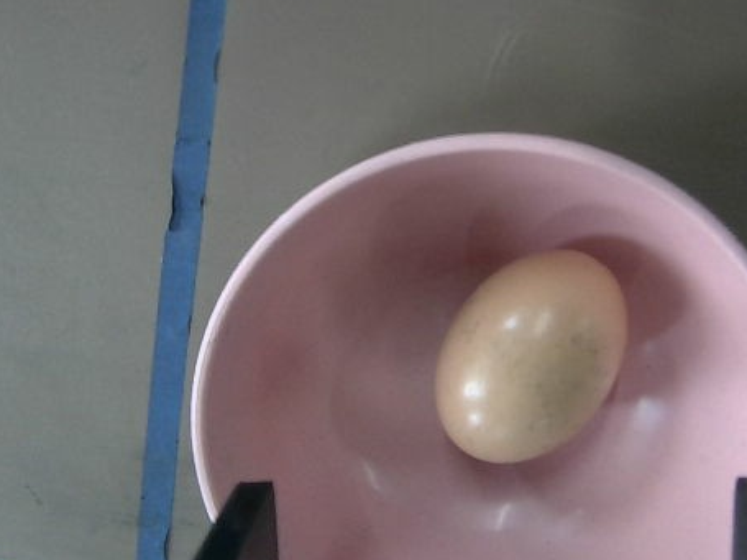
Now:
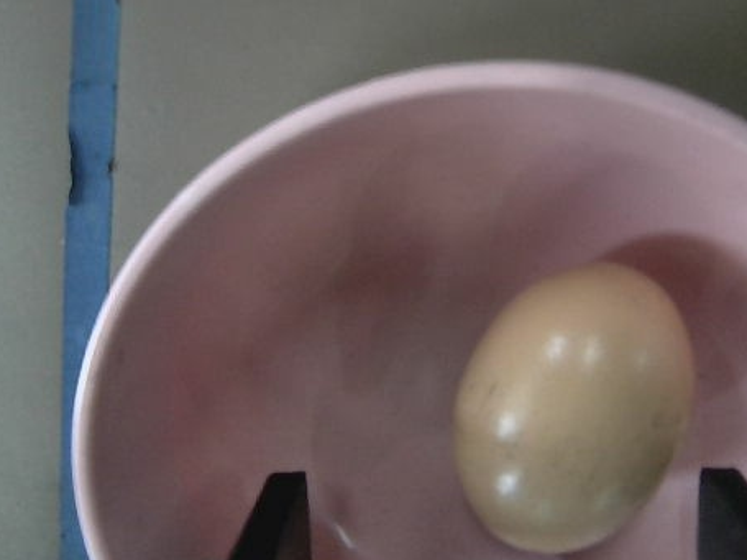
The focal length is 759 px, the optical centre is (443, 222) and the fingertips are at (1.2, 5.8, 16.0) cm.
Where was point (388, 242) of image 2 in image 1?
[405, 254]
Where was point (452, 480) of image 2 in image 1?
[434, 412]
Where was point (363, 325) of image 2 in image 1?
[383, 316]
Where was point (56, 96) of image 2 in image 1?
[165, 148]
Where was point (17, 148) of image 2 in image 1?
[131, 187]
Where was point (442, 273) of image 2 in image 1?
[439, 271]
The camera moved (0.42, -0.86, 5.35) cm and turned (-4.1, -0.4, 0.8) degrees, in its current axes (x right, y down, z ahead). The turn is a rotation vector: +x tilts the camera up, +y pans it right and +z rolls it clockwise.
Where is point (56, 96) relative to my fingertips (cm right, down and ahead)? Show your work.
Match in image 1: (165, 148)
Lens distortion: small
With the camera's turn undone = (165, 148) rotated by (4.1, 0.4, -0.8) degrees = (167, 97)
Shift in x = 167 - 56 = 111 px
Pixels from centre = 167 - 443 = -276 px
Depth = (focal length * move right - pixels from centre * move ahead) / shift = (759 * 0.42 - (-276) * 5.35) / 111 = (318.78 - (-1476.6)) / 111 = 1795.38 / 111 = 16.2 cm
Right of the camera = (x - centre x) * depth / focal length = (56 - 443) * 16.2 / 759 = -8.3 cm
Down from the camera = (y - centre y) * depth / focal length = (96 - 222) * 16.2 / 759 = -2.7 cm
Offset = (right, down, depth) - fingertips = (-8.3, -2.7, 16.2) - (1.2, 5.8, 16.0) = (-9.5, -8.5, 0.2) cm
Would closing now pinch that exact spot? no
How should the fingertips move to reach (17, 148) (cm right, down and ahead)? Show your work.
Match in image 1: (131, 187)
Lens distortion: small
With the camera's turn undone = (131, 187) rotated by (4.1, 0.4, -0.8) degrees = (135, 137)
Shift in x = 135 - 17 = 118 px
Pixels from centre = 135 - 443 = -308 px
Depth = (focal length * move right - pixels from centre * move ahead) / shift = (759 * 0.42 - (-308) * 5.35) / 118 = (318.78 - (-1647.8)) / 118 = 1966.58 / 118 = 16.7 cm
Right of the camera = (x - centre x) * depth / focal length = (17 - 443) * 16.7 / 759 = -9.4 cm
Down from the camera = (y - centre y) * depth / focal length = (148 - 222) * 16.7 / 759 = -1.6 cm
Offset = (right, down, depth) - fingertips = (-9.4, -1.6, 16.7) - (1.2, 5.8, 16.0) = (-10.6, -7.4, 0.7) cm
Would closing now pinch that exact spot? no
